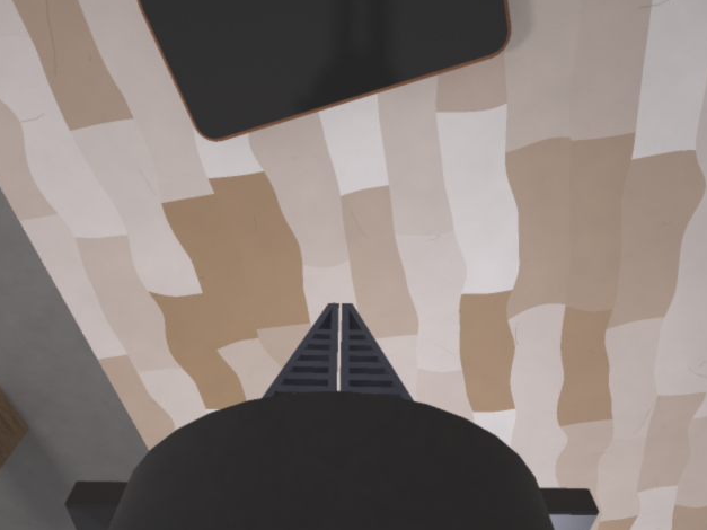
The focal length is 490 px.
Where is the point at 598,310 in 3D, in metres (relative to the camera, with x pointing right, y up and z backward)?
(0.153, -0.029, -0.309)

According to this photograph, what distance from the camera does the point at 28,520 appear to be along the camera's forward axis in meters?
1.628

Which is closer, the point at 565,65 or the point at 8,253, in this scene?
the point at 565,65

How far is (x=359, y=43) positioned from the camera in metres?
0.226

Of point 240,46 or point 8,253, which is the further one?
point 8,253

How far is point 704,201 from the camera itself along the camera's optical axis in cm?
27.1

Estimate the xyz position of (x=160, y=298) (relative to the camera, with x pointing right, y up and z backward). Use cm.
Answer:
(-12.1, -2.1, -31.0)

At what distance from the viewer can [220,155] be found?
26.2 centimetres

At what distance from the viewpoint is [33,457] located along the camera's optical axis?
1467mm

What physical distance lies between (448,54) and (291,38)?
7.2 cm

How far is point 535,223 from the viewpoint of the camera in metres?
0.279

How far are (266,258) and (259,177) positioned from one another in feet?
0.167

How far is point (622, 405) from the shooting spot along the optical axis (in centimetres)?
34.9

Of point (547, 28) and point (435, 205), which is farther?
point (435, 205)

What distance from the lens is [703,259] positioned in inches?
11.38

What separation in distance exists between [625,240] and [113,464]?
1.601 m

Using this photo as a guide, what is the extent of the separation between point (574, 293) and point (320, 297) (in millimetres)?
156
